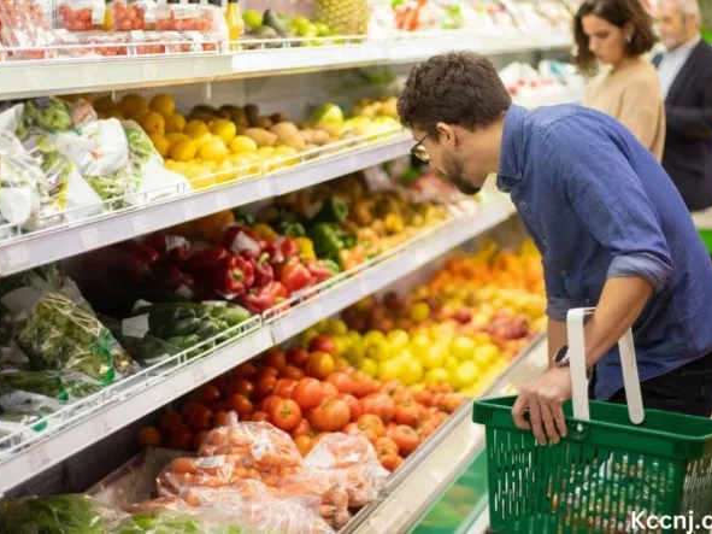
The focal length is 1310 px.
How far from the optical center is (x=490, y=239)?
796 cm

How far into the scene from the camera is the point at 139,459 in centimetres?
405

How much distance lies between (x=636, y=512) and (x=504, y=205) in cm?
441

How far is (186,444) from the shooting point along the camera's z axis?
4.14m

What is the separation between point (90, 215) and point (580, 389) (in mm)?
1161

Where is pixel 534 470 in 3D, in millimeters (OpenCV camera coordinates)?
(342, 391, 2510)

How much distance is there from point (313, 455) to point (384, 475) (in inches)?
9.2

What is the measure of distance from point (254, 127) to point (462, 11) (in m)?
2.10

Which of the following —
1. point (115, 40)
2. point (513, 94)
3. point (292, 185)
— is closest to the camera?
point (115, 40)

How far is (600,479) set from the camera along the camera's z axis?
243 cm

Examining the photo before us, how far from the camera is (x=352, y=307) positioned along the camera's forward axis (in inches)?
232

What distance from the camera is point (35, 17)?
115 inches

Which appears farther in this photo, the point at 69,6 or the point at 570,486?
the point at 69,6

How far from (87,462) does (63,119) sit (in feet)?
4.36

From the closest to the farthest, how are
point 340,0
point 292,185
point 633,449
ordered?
1. point 633,449
2. point 292,185
3. point 340,0

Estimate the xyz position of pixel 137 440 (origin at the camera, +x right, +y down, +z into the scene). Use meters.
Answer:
(-0.71, 0.57, 4.31)

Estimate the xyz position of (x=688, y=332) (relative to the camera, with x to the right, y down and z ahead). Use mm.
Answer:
(732, 143, 2869)

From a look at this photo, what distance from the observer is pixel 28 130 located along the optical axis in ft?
9.90

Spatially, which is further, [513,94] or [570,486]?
[513,94]

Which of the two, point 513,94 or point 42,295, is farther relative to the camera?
point 513,94

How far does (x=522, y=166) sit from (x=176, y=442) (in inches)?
75.1

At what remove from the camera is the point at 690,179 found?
21.0 feet

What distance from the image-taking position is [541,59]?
30.0 feet
